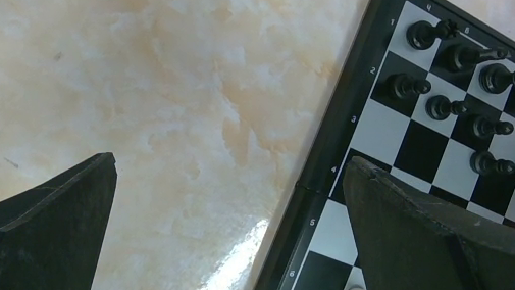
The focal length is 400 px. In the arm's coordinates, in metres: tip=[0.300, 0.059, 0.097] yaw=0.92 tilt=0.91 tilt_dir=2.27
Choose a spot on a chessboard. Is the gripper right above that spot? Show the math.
Chessboard: at (438, 100)
Spot straight below the gripper: (188, 150)
Error right in the image ≈ 0.148 m
Error up in the image ≈ 0.030 m
Image right, in the arm's axes = (cos(yaw), sin(yaw)) = (cos(0.92), sin(0.92)) = (0.606, 0.796)
Image up, in the arm's axes = (-sin(yaw), cos(yaw)) = (-0.796, 0.606)
Move = error right · image right + error up · image up = 0.148 · (0.606, 0.796) + 0.030 · (-0.796, 0.606) = (0.066, 0.136) m
Target = tip + move = (0.300, 0.059) + (0.066, 0.136) = (0.366, 0.195) m
Length of the move = √(0.066² + 0.136²) = 0.151 m
Lined up (within 0.02 m)? 0.151 ≥ 0.02, so no
